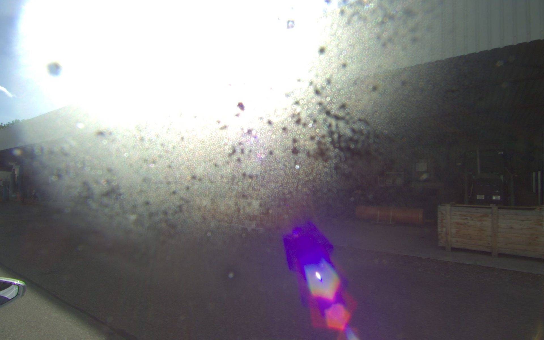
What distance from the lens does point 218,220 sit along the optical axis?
31.9ft

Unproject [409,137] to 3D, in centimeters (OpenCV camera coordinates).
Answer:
(845, -224, 1714)

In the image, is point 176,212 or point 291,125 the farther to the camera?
point 291,125

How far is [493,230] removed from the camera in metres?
5.65

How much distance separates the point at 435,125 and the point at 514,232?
1043cm

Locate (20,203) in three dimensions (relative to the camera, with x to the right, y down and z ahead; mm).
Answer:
(-15986, 1708, 17639)

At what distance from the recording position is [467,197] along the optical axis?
8.09m

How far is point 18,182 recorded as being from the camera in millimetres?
25141

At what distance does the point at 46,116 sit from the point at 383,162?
75.3 feet

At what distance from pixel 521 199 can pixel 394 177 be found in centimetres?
768

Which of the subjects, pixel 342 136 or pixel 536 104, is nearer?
pixel 536 104

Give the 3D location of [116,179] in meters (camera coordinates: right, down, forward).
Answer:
(-7.10, 0.20, 12.70)

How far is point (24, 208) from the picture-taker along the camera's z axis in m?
14.5

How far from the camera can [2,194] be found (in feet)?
73.9

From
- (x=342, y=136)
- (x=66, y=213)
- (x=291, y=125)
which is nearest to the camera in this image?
(x=66, y=213)

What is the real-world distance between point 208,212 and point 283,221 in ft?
9.60

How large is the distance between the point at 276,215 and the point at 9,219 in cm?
1033

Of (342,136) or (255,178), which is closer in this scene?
(255,178)

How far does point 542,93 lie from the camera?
33.9 ft

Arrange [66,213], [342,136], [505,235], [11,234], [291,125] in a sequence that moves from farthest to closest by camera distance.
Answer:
[342,136], [291,125], [66,213], [11,234], [505,235]

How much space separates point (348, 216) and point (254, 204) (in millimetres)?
5910

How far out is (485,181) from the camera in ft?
26.3

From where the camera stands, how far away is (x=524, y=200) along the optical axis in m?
7.90
